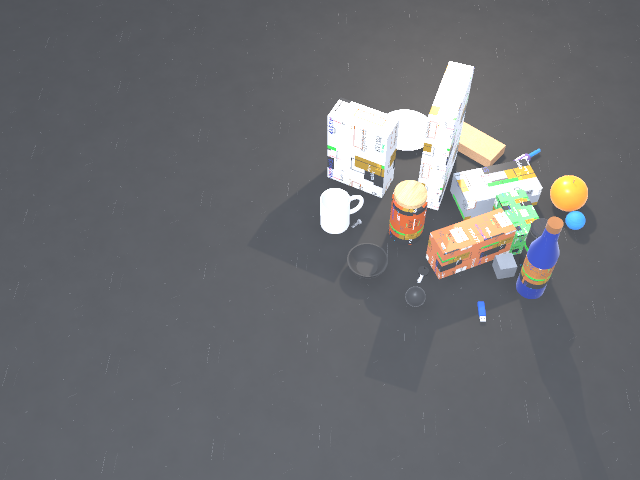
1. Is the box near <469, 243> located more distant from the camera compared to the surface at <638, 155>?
Nope.
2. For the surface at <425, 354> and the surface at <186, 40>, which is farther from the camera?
surface at <186, 40>
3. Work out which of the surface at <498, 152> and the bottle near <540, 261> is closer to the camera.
bottle near <540, 261>
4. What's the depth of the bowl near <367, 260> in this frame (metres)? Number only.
1.71
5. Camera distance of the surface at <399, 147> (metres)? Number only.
1.89
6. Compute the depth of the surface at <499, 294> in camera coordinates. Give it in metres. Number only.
1.66
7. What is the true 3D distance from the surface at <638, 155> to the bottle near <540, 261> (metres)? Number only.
0.54
